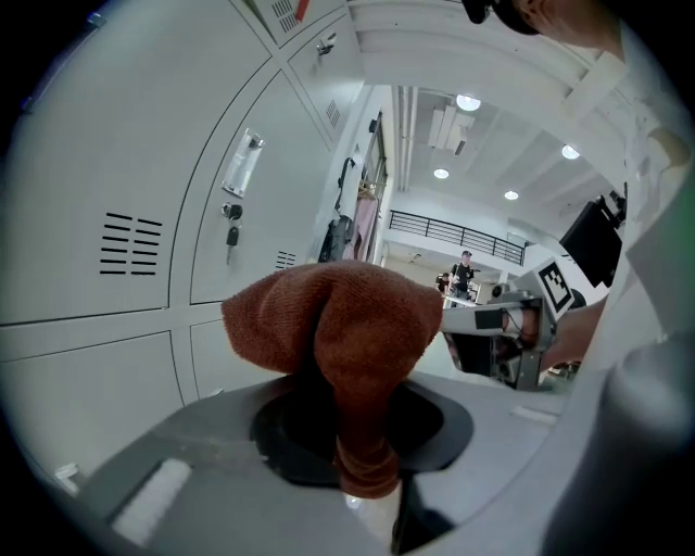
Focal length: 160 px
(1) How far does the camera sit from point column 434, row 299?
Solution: 8.3 cm.
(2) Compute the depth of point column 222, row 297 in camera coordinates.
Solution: 22.4 cm.
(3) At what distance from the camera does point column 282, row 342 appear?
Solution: 7.3 cm.
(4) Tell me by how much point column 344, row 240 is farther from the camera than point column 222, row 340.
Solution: 91.0 cm.
